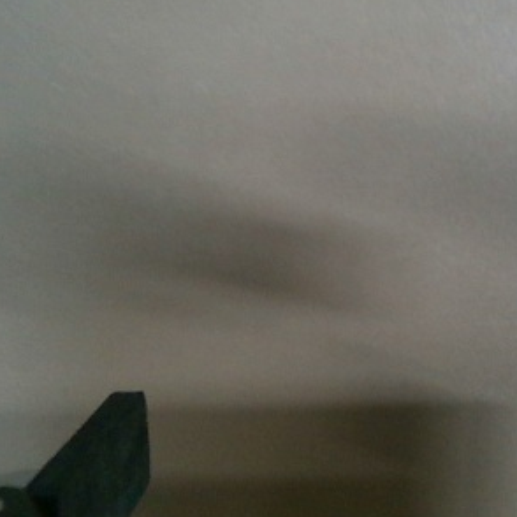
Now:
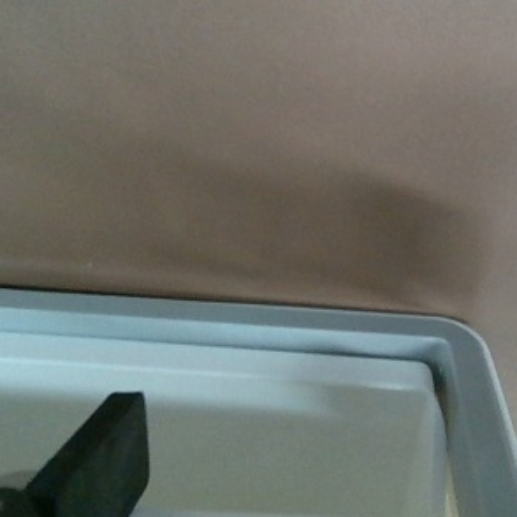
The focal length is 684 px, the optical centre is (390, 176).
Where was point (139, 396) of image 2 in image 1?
on the gripper
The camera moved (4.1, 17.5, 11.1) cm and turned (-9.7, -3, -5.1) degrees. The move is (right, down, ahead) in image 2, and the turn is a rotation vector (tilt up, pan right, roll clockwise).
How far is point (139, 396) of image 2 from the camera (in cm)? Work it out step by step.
Same point in image 1: it moves with the camera, so can't triangulate
Depth by eye ≈ 14.7 cm
